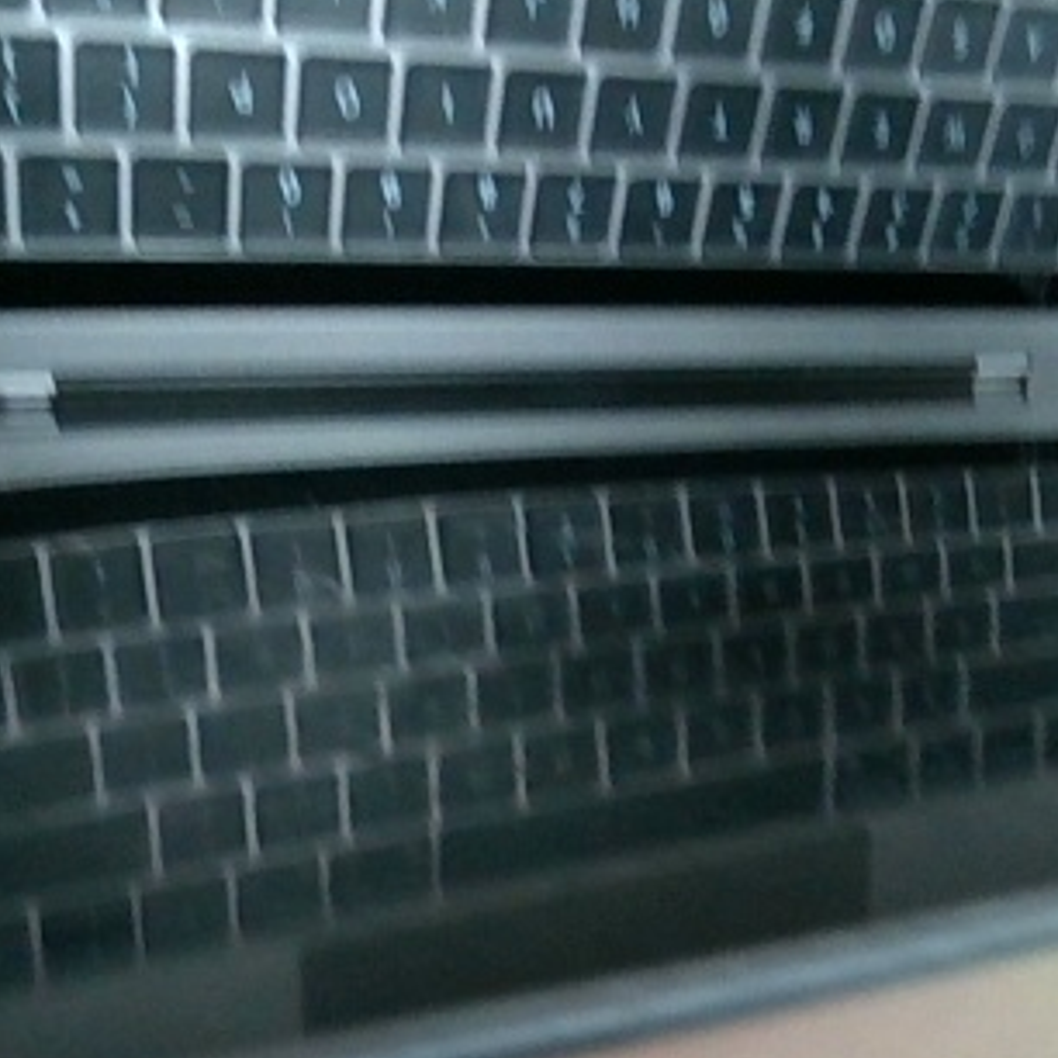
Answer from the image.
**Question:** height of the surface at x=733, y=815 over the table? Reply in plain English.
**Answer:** Relative to the table, the height of the surface at x=733, y=815 is 139 millimetres.

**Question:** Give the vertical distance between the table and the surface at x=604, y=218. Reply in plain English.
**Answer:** The surface at x=604, y=218 is 0 millimetres above the table.

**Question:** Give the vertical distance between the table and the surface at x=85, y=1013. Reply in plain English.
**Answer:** Relative to the table, the height of the surface at x=85, y=1013 is 153 millimetres.

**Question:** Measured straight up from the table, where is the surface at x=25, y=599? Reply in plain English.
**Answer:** Relative to the table, the height of the surface at x=25, y=599 is 72 millimetres.

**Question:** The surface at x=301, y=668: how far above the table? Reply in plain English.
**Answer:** Measured up from the table, the surface at x=301, y=668 is at 98 millimetres.

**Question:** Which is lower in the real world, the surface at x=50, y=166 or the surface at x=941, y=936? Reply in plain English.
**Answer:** Of the surface at x=50, y=166 and the surface at x=941, y=936, the surface at x=50, y=166 is lower.

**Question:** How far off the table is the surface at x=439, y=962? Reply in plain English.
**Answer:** The surface at x=439, y=962 is 154 millimetres above the table.

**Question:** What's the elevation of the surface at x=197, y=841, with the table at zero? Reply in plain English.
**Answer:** Measured up from the table, the surface at x=197, y=841 is at 131 millimetres.

